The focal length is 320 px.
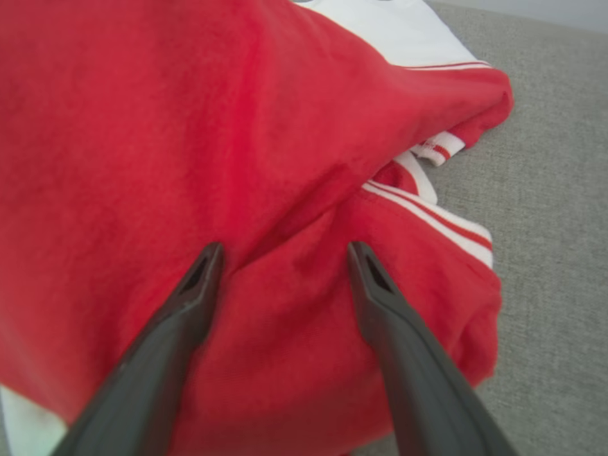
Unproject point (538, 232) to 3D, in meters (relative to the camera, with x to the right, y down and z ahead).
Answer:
(0.087, 0.002, 0.121)

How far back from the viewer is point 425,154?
132 mm

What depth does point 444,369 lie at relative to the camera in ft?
0.21

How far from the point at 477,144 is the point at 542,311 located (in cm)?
7.2

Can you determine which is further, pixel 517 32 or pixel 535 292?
pixel 517 32

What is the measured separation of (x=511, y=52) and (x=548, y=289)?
0.13 metres

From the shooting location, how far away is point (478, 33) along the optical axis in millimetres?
184

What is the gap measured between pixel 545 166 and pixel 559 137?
0.063 feet

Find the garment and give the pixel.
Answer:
(95, 159)

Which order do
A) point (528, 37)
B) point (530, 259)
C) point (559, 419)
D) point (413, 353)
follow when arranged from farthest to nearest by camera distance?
1. point (528, 37)
2. point (530, 259)
3. point (559, 419)
4. point (413, 353)

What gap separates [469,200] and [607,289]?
5.3cm

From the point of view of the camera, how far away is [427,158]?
13.5cm

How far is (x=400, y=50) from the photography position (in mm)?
166

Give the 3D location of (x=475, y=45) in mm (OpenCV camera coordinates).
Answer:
(95, -102, 176)

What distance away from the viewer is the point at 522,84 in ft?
0.52

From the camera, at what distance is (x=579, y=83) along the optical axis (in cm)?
15.8

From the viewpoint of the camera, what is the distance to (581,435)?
0.09 meters

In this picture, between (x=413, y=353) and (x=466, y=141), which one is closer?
(x=413, y=353)
